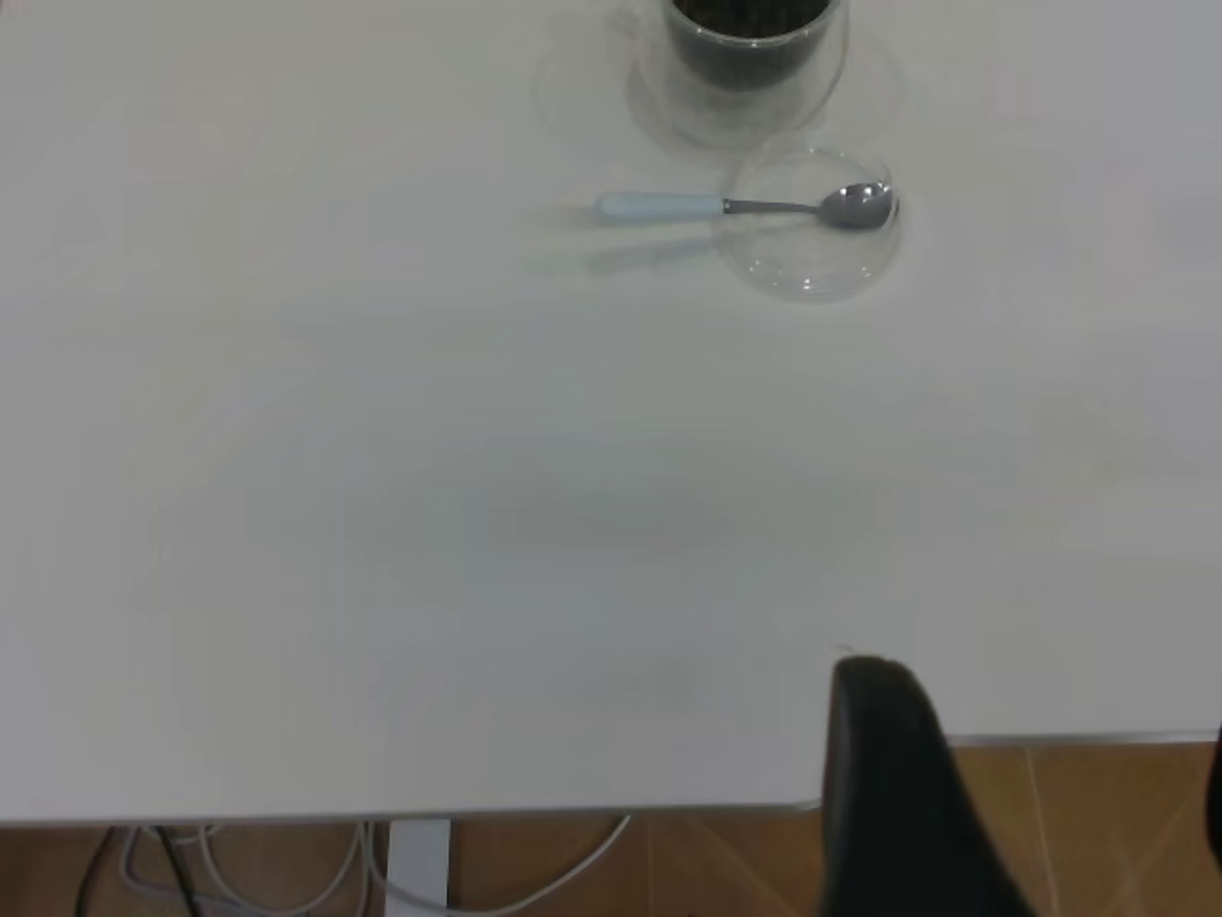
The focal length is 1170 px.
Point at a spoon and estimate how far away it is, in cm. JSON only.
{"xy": [863, 205], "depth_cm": 55.8}
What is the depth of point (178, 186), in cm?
57.5
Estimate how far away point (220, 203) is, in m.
0.571
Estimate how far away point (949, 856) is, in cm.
8.9
